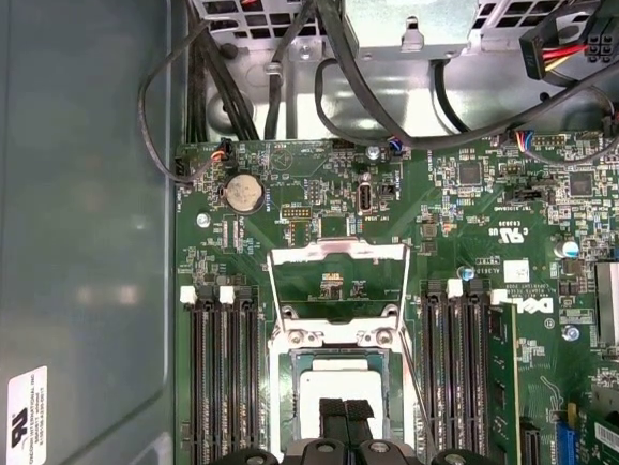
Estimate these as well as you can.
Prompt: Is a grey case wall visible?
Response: Yep

